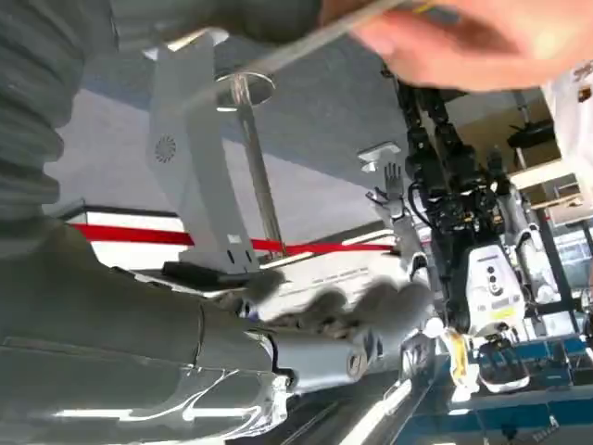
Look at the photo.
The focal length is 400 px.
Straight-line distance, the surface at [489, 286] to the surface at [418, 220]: 1.4 ft.
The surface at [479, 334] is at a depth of 5.4 ft.
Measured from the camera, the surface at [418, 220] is 6.0 ft away.
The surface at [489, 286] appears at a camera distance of 5.3 ft.
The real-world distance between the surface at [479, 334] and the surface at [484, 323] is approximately 0.2 ft.
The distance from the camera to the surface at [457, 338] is 5.5 ft.
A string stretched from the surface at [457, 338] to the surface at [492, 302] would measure 0.7 ft.
